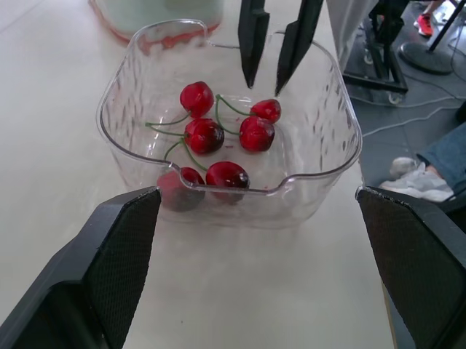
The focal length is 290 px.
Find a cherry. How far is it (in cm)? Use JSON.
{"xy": [196, 97], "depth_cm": 24.3}
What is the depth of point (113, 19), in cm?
29.5
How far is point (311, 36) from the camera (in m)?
0.18
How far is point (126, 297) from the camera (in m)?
0.07
